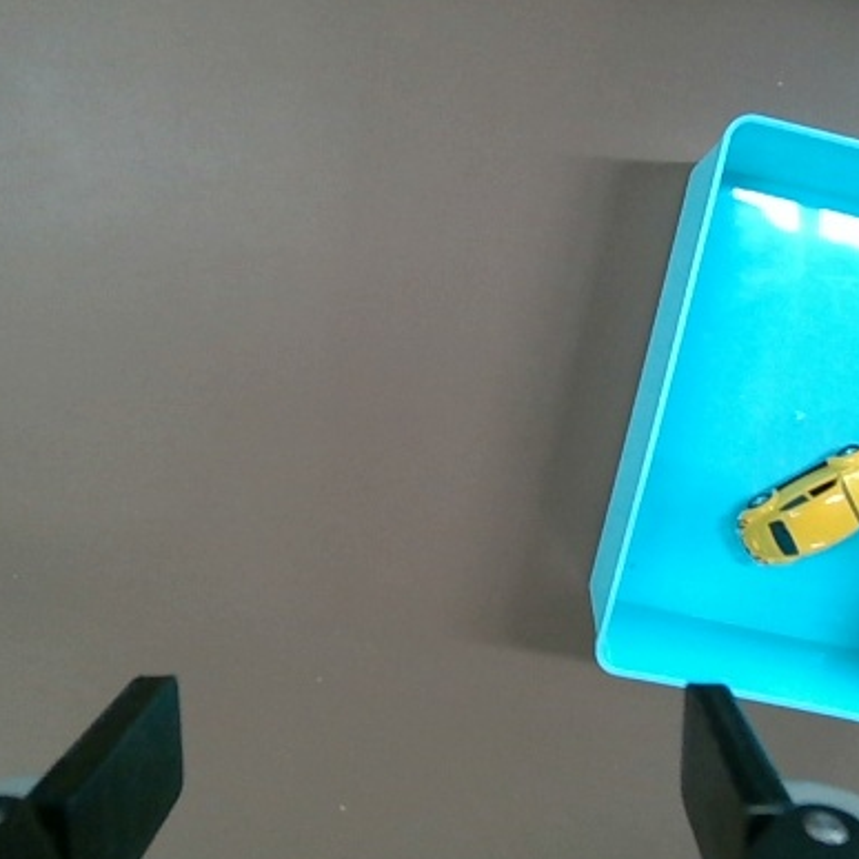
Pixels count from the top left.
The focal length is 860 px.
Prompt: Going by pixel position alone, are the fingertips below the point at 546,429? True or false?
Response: True.

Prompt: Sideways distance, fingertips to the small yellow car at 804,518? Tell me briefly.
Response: 21.5 cm to the right, roughly.

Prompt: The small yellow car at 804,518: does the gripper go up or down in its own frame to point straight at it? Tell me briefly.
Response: Move down.

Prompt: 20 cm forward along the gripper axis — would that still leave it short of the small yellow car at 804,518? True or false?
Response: true

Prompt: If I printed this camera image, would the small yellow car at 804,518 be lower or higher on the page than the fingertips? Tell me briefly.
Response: The small yellow car at 804,518 is higher in the camera image.

